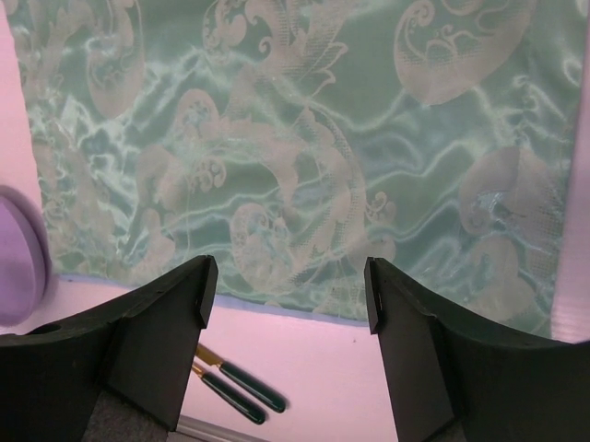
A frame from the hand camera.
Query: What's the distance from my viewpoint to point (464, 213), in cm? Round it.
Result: 27 cm from the camera.
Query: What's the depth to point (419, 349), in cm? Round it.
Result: Looks like 9 cm.
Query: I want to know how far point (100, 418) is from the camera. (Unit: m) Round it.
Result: 0.07 m.
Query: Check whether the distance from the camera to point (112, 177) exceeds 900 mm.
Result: No.
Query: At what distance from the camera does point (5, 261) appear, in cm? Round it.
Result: The depth is 52 cm.
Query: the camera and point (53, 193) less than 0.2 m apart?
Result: No.
